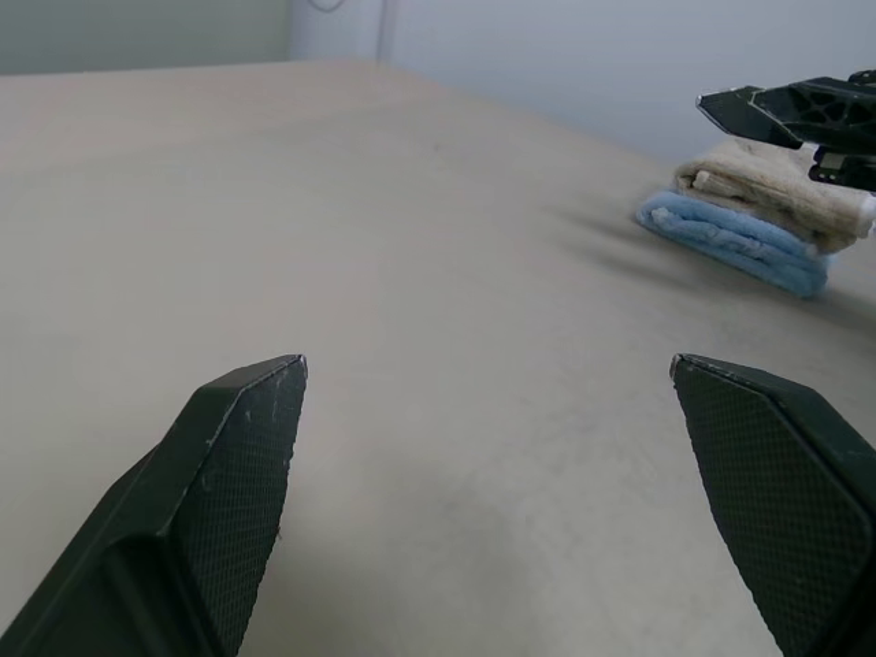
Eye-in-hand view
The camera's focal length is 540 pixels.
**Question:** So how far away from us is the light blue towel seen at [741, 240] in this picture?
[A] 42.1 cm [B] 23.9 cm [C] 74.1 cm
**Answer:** A

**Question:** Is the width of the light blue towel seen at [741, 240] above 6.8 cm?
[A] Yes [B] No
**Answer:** B

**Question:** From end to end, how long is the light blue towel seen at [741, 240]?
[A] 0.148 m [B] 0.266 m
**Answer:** A

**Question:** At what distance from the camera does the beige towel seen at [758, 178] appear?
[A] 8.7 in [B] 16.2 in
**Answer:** B

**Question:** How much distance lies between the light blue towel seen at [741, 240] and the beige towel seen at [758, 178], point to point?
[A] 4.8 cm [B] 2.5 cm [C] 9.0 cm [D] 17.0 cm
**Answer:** A

